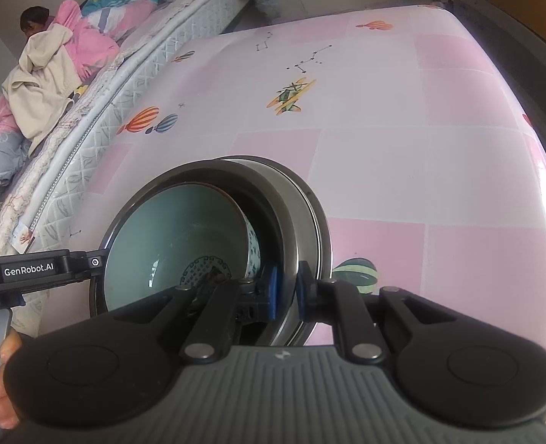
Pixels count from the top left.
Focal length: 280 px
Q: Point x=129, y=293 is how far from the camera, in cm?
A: about 17.7 centimetres
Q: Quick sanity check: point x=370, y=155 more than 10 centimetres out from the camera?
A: yes
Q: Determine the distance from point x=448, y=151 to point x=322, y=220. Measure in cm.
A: about 14.1 centimetres
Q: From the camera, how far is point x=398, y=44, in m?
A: about 0.302 metres
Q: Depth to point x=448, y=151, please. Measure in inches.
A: about 8.1 inches
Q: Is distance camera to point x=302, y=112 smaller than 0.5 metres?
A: yes
